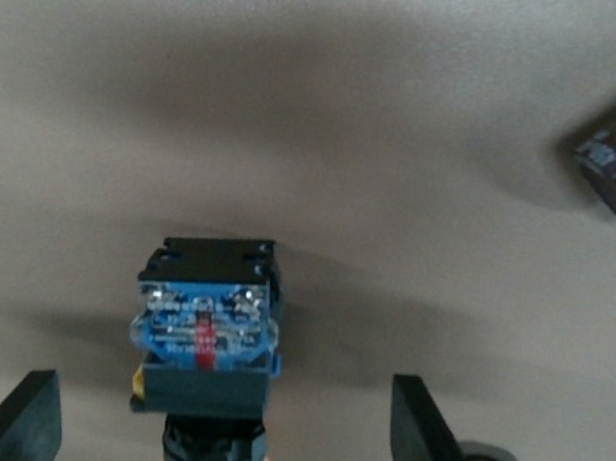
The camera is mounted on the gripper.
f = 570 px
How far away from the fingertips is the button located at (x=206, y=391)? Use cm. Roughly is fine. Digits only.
2
